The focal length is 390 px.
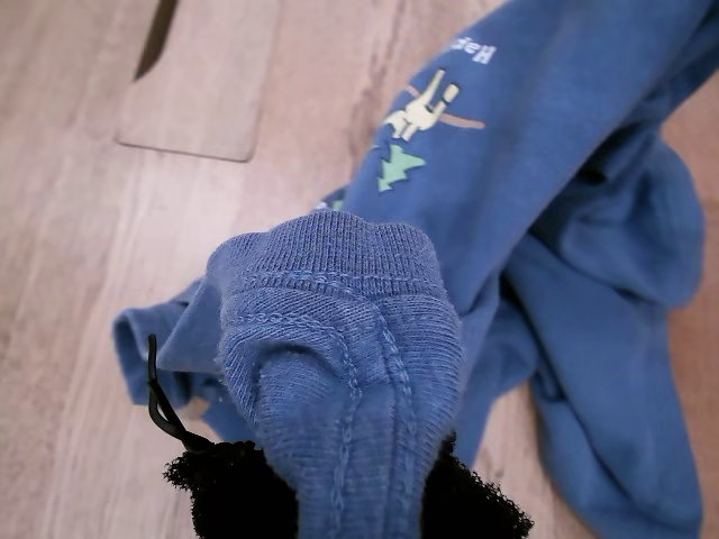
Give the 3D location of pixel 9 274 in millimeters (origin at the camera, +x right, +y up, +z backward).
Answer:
(-213, -5, -234)

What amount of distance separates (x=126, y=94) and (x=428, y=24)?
0.220m

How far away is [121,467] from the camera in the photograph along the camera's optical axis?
21.9cm

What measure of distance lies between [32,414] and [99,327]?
0.060 metres

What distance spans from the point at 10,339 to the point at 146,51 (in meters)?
0.206

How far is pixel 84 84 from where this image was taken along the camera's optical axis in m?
0.262

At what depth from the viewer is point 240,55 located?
27.4 centimetres

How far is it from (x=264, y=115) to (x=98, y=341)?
0.581ft

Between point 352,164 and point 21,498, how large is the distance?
27.6 cm

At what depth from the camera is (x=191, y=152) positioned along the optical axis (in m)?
0.257

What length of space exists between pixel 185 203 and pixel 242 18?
0.144 metres

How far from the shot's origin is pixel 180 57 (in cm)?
27.1

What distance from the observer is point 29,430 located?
0.720 ft

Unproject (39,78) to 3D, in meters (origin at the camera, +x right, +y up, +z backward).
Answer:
(-0.218, 0.128, -0.261)

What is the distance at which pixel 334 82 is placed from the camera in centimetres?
27.4

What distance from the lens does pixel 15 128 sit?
9.93 inches

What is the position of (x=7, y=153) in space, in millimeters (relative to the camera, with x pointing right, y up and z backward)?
(-229, 73, -249)

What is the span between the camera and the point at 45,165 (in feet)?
0.817
